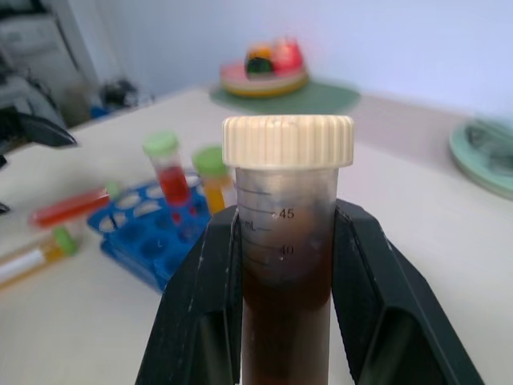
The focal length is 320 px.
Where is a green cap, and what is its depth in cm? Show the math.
Pixel: (163, 143)
Edge pixels: (142, 145), (178, 142)
Size in the image = sqrt((178 - 142)**2 + (145 - 142)**2) = 36 px
True size ~ 3.3 cm
Depth = focal length * true size / size in the image = 320 * 3.3 / 36 = 29.3 cm
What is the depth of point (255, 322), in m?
0.087
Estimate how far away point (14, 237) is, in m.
0.392
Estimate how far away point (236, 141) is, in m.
0.078
